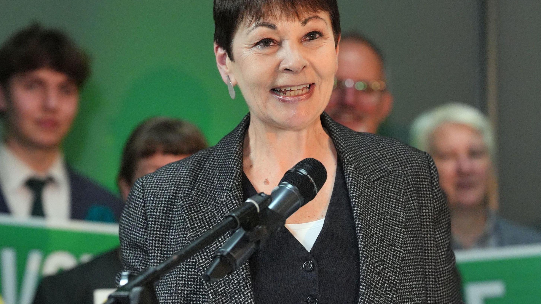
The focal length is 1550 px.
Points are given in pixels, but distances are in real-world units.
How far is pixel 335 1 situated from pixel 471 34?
6.01 metres

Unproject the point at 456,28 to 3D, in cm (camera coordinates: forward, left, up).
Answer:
(951, -114, 76)

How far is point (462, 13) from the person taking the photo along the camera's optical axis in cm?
953

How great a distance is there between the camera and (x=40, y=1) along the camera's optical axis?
7846 millimetres

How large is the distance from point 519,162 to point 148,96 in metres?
2.61

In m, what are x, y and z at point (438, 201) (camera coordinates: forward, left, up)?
(3.76, -0.41, -0.12)

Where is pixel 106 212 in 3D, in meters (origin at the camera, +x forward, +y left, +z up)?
(8.02, 0.85, -0.31)

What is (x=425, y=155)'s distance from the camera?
3.86 meters

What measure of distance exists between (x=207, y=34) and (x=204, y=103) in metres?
0.36

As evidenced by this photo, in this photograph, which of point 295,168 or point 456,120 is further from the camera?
point 456,120

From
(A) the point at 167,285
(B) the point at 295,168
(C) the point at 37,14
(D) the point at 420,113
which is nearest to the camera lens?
(B) the point at 295,168

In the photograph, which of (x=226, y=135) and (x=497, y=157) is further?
(x=497, y=157)

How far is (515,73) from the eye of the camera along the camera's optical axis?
9.44 metres

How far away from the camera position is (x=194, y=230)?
3.63 m

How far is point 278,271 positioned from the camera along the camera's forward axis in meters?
3.54

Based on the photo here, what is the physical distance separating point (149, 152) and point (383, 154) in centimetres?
311

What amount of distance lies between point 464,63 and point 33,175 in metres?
3.01

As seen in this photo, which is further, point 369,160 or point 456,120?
point 456,120

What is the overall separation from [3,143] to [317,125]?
163 inches

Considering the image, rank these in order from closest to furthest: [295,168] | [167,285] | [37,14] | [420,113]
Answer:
[295,168] < [167,285] < [37,14] < [420,113]

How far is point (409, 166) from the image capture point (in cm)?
378

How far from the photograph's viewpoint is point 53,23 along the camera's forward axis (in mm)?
7888

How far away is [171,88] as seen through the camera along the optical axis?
8.17 meters
